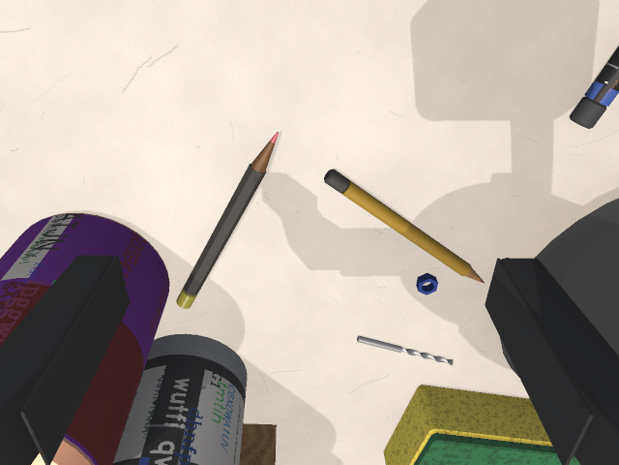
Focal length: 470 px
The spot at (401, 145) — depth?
Approx. 205 mm
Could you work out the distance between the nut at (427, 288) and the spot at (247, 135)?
Approx. 122 mm
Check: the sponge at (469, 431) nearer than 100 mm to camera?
No
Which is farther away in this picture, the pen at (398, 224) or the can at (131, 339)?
The pen
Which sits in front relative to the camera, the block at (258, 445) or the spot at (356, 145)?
The spot at (356, 145)
